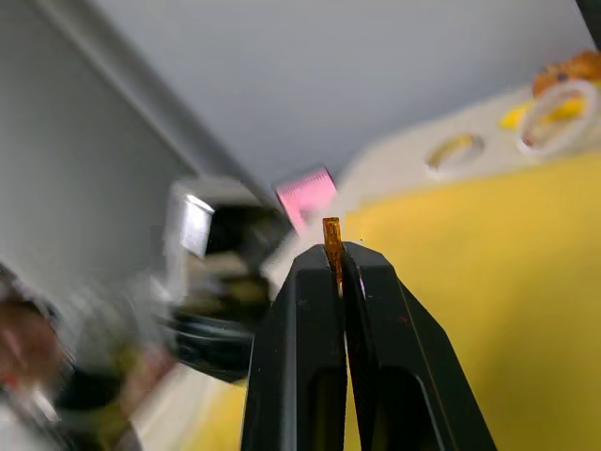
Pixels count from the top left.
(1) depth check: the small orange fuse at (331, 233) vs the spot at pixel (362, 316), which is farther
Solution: the small orange fuse at (331, 233)
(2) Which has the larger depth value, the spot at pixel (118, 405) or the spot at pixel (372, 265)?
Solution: the spot at pixel (118, 405)
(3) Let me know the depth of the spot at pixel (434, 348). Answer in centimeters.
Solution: 6.3 centimeters
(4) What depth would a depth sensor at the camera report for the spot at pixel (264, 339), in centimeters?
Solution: 6.4 centimeters
